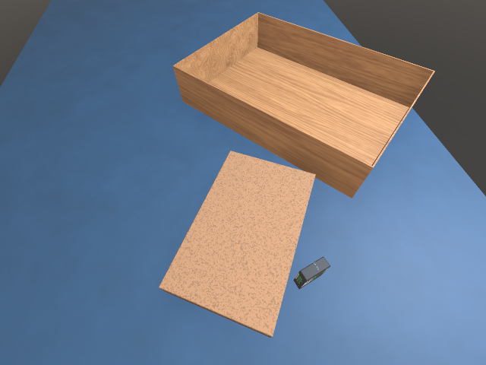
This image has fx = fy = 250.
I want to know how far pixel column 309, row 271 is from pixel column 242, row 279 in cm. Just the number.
8
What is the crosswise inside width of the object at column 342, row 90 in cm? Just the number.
25
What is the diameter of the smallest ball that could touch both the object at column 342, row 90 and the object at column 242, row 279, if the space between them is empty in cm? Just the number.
2
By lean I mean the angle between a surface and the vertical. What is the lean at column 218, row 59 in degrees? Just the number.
0
